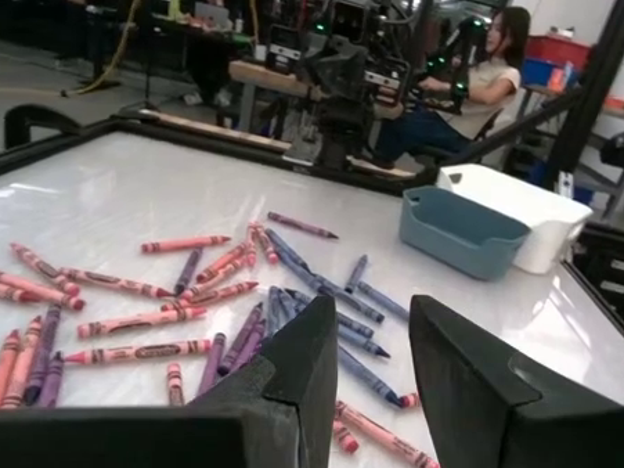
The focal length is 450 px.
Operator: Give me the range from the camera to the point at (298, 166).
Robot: About 0.743 m.
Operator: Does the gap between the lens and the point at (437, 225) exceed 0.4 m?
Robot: Yes.
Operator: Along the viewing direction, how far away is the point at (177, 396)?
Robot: About 0.273 m.
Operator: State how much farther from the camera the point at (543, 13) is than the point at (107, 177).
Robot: About 2.351 m.
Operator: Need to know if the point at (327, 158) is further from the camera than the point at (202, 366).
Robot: Yes.
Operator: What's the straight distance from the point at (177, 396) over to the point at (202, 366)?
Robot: About 0.038 m.
